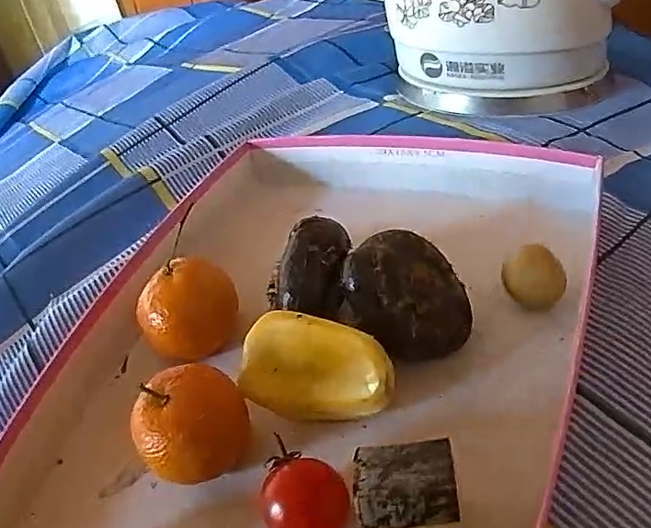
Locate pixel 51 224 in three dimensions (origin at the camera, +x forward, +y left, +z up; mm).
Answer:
(374, 195, 39)

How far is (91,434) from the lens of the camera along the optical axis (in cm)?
21.2

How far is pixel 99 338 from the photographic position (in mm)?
231

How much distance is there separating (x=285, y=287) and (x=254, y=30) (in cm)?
56.8

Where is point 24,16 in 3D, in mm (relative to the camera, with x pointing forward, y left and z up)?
(3516, 2234, 1999)

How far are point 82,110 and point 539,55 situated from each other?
0.518 m

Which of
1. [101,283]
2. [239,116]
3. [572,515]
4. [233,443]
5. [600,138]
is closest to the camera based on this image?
[572,515]

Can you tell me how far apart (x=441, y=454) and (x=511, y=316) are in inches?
3.43

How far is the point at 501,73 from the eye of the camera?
12.84 inches

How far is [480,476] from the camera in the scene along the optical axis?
15.7cm

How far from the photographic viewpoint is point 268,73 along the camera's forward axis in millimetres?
456

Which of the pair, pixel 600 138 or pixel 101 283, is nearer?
pixel 101 283

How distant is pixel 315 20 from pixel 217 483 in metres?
0.581

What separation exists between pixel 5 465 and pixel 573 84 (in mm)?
367

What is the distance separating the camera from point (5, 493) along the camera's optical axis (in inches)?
7.17

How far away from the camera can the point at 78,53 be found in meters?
0.801

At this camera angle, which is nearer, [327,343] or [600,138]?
[327,343]

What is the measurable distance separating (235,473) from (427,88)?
282 millimetres

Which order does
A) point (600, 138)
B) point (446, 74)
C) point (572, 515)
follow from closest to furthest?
point (572, 515)
point (600, 138)
point (446, 74)

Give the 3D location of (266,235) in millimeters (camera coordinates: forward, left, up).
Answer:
(283, 29, 15)

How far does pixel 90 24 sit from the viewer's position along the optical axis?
3804 mm

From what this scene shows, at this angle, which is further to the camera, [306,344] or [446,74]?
[446,74]

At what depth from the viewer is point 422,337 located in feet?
0.603
